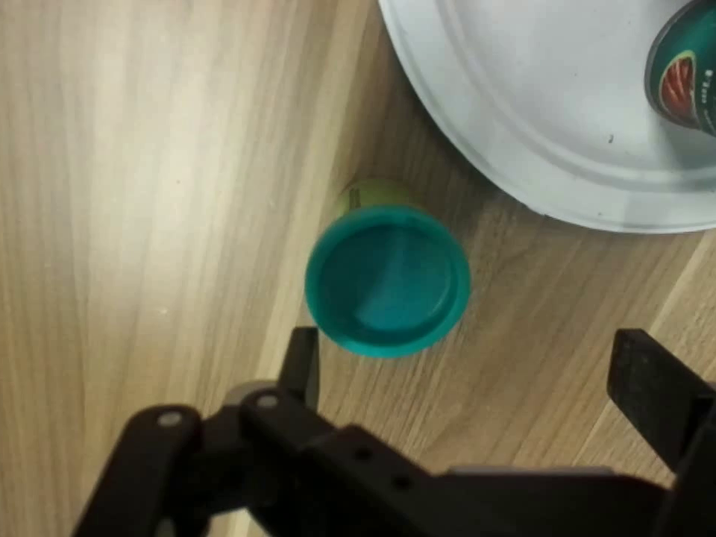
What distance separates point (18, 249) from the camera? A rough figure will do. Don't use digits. two hundred eighteen millimetres
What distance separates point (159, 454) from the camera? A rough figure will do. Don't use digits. ninety-seven millimetres
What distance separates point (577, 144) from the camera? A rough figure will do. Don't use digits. one hundred ninety-two millimetres
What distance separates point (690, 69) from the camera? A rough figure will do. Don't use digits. one hundred sixty-six millimetres
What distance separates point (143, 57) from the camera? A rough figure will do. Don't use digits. one hundred eighty-six millimetres
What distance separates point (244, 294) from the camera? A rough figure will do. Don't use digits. two hundred twenty-eight millimetres
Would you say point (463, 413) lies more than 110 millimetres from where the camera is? yep
